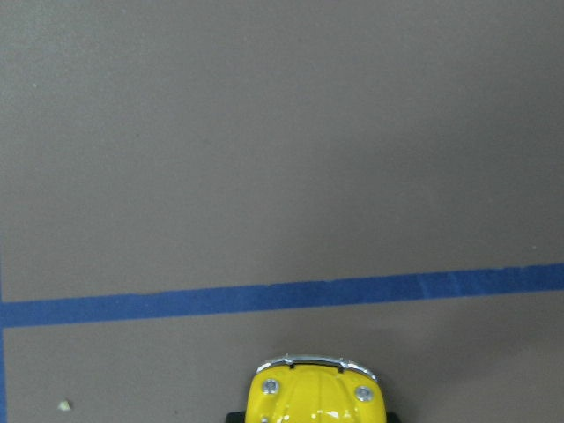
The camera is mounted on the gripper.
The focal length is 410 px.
Depth reading at the point at <267, 190> in centimeters? Digits only.
16.3
How far is the point at <353, 403> from me, looking through this camera in centimeters? Digits only.
13.4
What's the z-distance of the point at <383, 46> from the camera in centimeters? Digits only.
16.5
Is the point at <430, 90> less than 7 centimetres out from the lens?
No.
